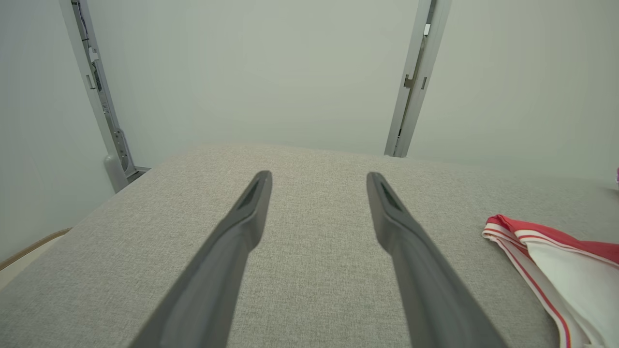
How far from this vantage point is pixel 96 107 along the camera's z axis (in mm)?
610

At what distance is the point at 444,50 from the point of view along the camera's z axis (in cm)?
64.1

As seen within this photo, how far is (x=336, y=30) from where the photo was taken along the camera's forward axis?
0.647 m

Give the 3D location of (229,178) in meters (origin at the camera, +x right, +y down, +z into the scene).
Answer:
(-0.126, 0.019, 0.371)

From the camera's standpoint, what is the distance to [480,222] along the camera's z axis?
0.309m

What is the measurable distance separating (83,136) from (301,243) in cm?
67.0

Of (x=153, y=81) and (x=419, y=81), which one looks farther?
(x=153, y=81)

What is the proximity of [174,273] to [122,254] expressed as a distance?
69 millimetres

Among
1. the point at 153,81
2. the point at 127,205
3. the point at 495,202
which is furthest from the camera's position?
the point at 153,81

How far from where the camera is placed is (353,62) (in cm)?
68.2

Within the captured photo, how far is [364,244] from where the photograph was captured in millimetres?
266

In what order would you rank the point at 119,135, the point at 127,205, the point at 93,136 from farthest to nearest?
the point at 119,135 → the point at 93,136 → the point at 127,205

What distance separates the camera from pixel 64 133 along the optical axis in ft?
1.721

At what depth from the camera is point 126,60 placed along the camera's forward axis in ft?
2.449

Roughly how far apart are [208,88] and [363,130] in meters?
0.525

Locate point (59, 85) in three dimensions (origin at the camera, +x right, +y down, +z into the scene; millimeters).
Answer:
(-562, -183, 497)

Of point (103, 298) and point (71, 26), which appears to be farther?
point (71, 26)

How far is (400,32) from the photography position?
2.075 ft

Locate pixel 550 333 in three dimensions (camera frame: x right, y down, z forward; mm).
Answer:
(214, 148, 191)

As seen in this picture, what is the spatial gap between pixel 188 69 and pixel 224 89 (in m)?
0.127

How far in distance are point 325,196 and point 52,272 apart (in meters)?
0.310

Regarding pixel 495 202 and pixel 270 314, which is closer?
pixel 270 314

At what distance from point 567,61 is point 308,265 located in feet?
2.965
